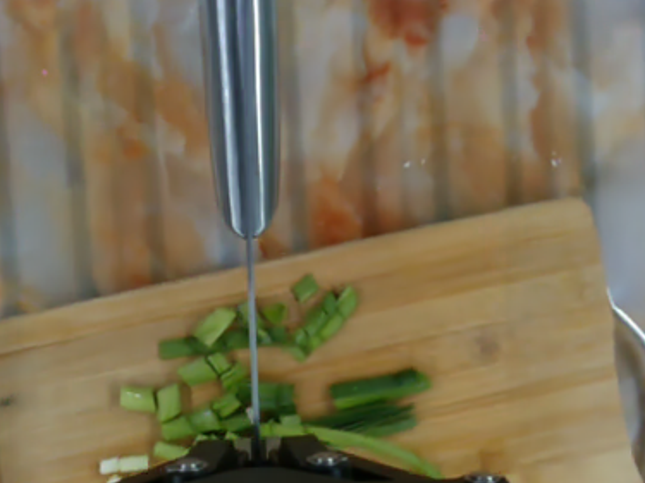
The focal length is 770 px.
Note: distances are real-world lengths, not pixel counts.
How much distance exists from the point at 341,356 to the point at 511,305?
0.313 feet

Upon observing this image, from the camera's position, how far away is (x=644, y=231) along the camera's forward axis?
0.449m

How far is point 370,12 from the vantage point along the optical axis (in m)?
0.431

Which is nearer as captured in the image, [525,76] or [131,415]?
[131,415]

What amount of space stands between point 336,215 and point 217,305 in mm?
83

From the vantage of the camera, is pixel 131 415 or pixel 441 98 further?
pixel 441 98

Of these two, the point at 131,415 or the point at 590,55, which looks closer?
the point at 131,415

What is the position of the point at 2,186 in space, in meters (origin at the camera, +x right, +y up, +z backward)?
(-0.175, 0.030, -0.415)

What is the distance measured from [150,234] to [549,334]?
22.3 cm

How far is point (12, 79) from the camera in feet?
1.357

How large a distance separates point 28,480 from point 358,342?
0.191m

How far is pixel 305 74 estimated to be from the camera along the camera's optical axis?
16.87 inches

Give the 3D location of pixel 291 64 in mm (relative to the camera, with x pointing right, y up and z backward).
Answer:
(-17, 97, -428)

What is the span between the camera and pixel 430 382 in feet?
1.389

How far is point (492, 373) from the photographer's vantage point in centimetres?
42.7

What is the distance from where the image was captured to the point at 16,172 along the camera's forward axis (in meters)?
0.415

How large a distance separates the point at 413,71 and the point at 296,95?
66 millimetres

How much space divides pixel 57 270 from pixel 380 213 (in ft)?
0.596

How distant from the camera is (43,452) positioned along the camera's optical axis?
406mm

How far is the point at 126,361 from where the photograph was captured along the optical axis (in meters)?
0.408

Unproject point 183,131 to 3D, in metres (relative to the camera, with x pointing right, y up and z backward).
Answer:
(-0.077, 0.061, -0.423)
